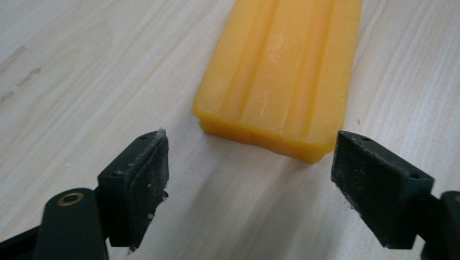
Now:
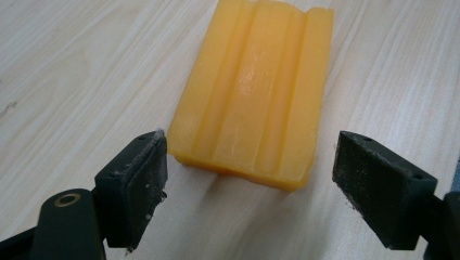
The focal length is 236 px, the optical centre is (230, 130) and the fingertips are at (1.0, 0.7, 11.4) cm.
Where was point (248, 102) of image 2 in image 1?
[277, 68]
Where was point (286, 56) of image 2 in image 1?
[315, 27]
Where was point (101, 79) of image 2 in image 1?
[124, 49]
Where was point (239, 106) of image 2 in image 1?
[267, 72]
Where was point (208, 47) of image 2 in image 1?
[237, 16]
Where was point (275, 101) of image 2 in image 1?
[304, 68]
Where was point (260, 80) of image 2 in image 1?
[288, 48]
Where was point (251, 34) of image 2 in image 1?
[279, 5]
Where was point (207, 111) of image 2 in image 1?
[236, 75]
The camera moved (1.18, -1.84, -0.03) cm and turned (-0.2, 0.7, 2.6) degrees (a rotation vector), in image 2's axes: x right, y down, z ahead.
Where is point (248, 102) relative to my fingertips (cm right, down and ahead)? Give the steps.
In image 1: (277, 68)
Lens distortion: small
With the camera's turn undone = (277, 68) rotated by (0.2, -0.7, -2.6) degrees = (271, 65)
Shift in y = 65 - 102 = -37 px
Pixels from centre = 65 - 130 = -65 px
Depth = (focal length * move down - pixels from centre * move ahead) / shift = (236 * (-1.84) - (-65) * (-0.03)) / (-37) = (-434.24 - 1.95) / (-37) = -436.19 / (-37) = 11.8 cm
Right of the camera = (x - centre x) * depth / focal length = (248 - 230) * 11.8 / 236 = 0.9 cm
Down from the camera = (y - centre y) * depth / focal length = (102 - 130) * 11.8 / 236 = -1.4 cm
From the fingertips = (right, down, depth) - fingertips = (0.9, -1.4, 11.8) - (1.0, 0.7, 11.4) = (-0.1, -2.1, 0.4) cm
Between the fingers? no
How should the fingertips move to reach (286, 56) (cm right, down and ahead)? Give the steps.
In image 1: (315, 27)
Lens distortion: small
With the camera's turn undone = (315, 27) rotated by (0.2, -0.7, -2.6) degrees = (307, 23)
Shift in y = 23 - 56 = -33 px
Pixels from centre = 23 - 130 = -107 px
Depth = (focal length * move down - pixels from centre * move ahead) / shift = (236 * (-1.84) - (-107) * (-0.03)) / (-33) = (-434.24 - 3.21) / (-33) = -437.45 / (-33) = 13.3 cm
Right of the camera = (x - centre x) * depth / focal length = (286 - 230) * 13.3 / 236 = 3.2 cm
Down from the camera = (y - centre y) * depth / focal length = (56 - 130) * 13.3 / 236 = -4.2 cm
From the fingertips = (right, down, depth) - fingertips = (3.2, -4.2, 13.3) - (1.0, 0.7, 11.4) = (2.2, -4.9, 1.9) cm
Between the fingers? no
